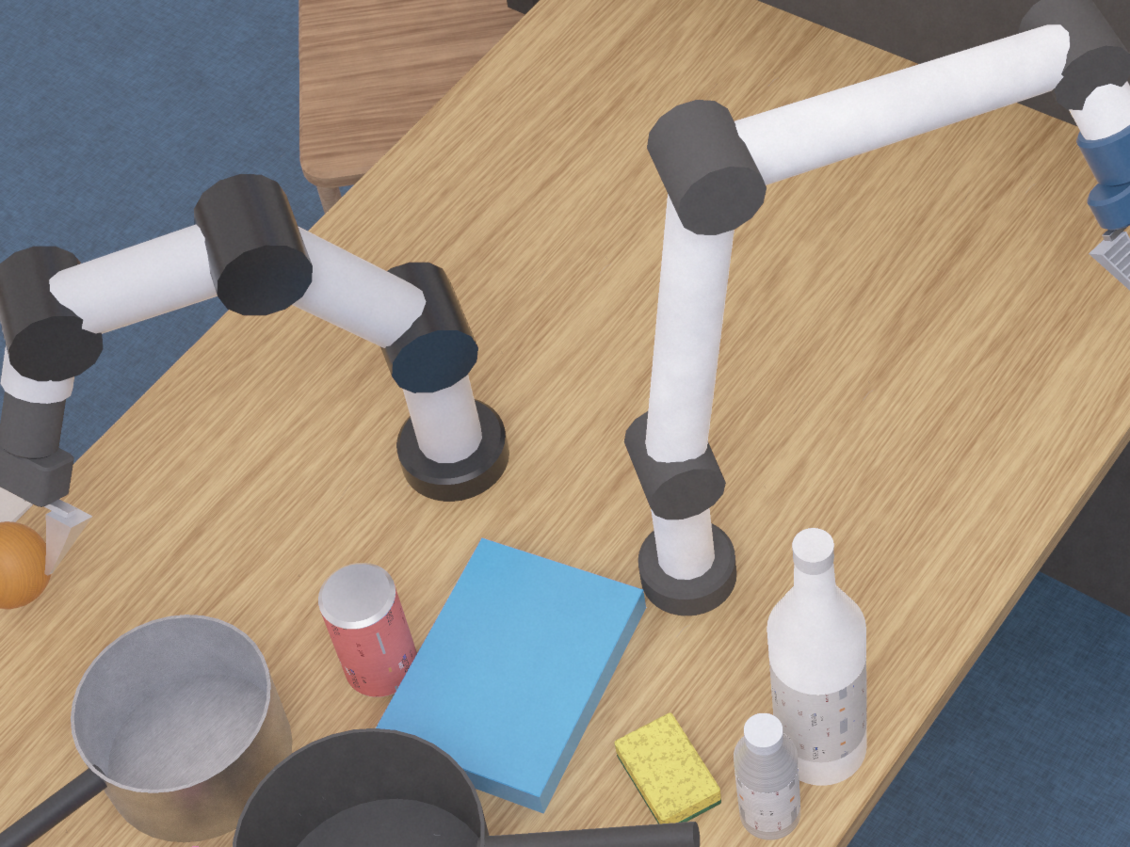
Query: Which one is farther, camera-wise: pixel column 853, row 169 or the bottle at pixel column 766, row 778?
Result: Pixel column 853, row 169
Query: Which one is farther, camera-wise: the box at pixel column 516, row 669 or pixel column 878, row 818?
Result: Pixel column 878, row 818
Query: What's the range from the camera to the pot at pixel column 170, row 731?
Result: ~1.86 m
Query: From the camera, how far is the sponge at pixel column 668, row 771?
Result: ~1.76 m
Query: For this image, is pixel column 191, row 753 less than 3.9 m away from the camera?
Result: Yes
